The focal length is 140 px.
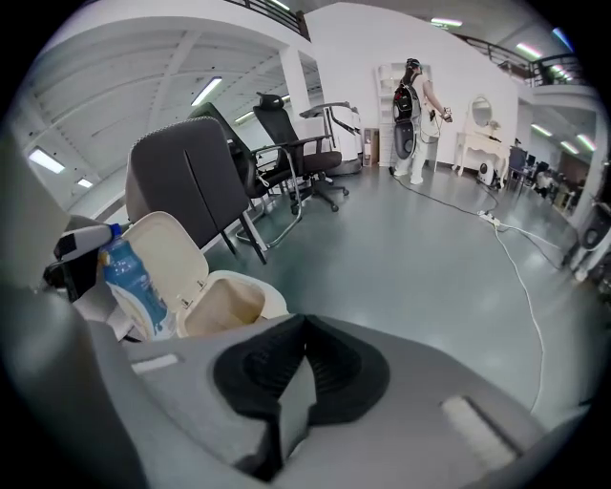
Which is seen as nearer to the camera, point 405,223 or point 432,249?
point 432,249

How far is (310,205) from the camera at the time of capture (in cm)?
149.0

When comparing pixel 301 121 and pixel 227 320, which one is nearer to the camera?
pixel 227 320

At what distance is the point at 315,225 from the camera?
3.921 feet

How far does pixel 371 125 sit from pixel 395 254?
9.040ft

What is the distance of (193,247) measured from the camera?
318 mm

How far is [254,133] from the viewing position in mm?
4829

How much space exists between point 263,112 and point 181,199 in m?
1.167

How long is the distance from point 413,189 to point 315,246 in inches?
56.68

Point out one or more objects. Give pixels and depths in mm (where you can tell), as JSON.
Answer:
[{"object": "bottle", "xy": [130, 278]}, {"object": "bin", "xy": [250, 289], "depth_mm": 351}]

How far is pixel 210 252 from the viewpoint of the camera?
47.34 inches

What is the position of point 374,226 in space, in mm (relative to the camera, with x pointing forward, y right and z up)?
(1045, 526, 131)

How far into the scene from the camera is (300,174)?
1.128m

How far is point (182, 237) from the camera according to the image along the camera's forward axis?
0.291 metres

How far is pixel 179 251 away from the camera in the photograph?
0.953ft

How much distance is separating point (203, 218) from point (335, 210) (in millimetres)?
1089

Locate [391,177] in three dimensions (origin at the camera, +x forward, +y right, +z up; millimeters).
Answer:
(1798, 1235, 965)

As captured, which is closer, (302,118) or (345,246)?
(345,246)
